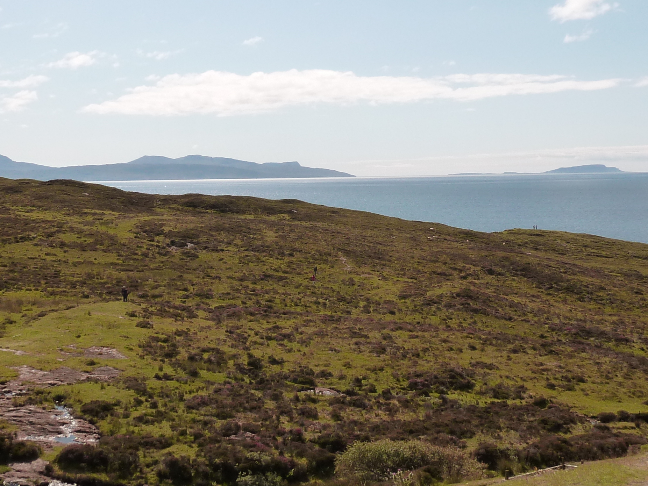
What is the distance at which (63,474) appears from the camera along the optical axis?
2680cm

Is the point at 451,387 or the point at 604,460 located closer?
the point at 604,460

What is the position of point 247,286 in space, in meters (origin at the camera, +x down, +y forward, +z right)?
(5.32, 74.38, -9.07)

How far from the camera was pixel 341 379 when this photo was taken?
45.4 meters

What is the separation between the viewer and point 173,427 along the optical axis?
32.9m

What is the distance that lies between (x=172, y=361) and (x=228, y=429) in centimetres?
1207

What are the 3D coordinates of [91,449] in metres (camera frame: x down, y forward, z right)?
(9.45, 28.46, -10.56)

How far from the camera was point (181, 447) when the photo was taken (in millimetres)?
30987

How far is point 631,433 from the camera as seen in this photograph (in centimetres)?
4029

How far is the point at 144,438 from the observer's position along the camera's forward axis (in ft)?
101

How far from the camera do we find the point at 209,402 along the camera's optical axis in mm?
37366

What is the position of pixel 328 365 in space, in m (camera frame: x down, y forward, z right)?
(9.33, 48.12, 0.27)

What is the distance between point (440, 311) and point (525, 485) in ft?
165

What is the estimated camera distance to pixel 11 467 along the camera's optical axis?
26.9 meters

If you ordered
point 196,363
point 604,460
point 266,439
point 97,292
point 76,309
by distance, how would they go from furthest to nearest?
1. point 97,292
2. point 76,309
3. point 196,363
4. point 266,439
5. point 604,460

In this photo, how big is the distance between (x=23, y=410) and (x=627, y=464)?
28072mm

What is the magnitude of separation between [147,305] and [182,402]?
25.5 m

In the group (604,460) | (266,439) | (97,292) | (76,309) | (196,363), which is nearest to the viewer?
(604,460)

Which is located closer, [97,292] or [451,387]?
[451,387]

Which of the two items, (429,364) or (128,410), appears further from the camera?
(429,364)

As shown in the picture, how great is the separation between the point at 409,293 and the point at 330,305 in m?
11.9

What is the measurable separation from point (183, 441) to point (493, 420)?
19476 mm

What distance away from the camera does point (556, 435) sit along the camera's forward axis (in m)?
38.2
